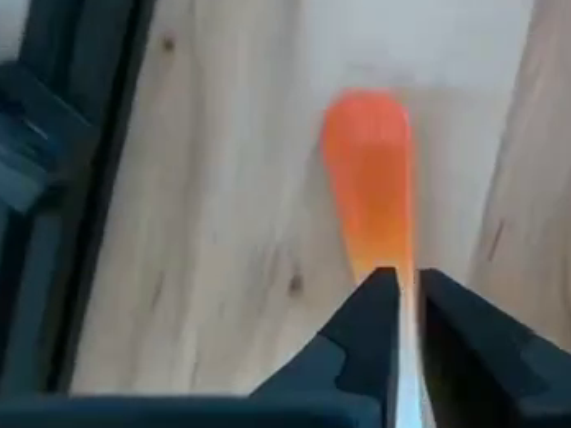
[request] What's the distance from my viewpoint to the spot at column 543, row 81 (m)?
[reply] 0.122 metres.
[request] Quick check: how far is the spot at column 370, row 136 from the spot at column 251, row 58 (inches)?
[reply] 1.4 inches or so.
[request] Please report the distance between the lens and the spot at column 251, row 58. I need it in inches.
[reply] That's 5.4 inches.
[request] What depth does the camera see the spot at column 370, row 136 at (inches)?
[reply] Depth: 5.0 inches.
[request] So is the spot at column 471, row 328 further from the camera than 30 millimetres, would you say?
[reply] Yes
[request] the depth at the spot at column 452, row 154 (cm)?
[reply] It's about 12.8 centimetres away.
